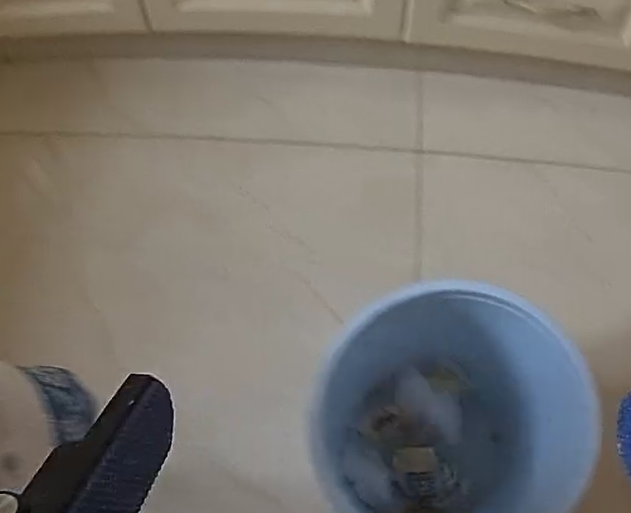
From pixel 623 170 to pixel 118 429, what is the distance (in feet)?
3.060

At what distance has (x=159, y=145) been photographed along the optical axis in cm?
88.3

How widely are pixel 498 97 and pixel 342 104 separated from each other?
0.253 m

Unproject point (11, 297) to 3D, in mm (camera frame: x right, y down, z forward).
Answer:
(-436, 61, 786)

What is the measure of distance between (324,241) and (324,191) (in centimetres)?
7.8

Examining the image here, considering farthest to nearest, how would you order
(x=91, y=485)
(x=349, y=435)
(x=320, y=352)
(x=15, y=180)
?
1. (x=15, y=180)
2. (x=320, y=352)
3. (x=349, y=435)
4. (x=91, y=485)

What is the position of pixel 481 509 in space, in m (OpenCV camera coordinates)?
(0.172, 0.275, 0.593)

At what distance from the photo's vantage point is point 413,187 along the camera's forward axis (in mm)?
846

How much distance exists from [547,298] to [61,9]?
847mm

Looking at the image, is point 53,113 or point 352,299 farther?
point 53,113

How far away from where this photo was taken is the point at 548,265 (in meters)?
0.791

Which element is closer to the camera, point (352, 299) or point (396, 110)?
point (352, 299)

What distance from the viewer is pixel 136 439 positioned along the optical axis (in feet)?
0.325

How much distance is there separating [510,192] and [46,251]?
67.8 cm

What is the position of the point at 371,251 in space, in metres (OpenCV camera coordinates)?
(0.075, -0.006, 0.806)

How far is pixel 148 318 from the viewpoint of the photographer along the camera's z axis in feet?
2.532

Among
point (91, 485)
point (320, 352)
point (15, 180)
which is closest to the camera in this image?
point (91, 485)

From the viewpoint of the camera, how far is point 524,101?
2.985 ft

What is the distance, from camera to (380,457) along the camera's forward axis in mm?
635

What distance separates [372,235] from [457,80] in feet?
1.043

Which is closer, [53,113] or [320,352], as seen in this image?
[320,352]

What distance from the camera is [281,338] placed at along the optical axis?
75.7 centimetres

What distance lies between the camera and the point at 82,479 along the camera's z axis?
0.270 feet
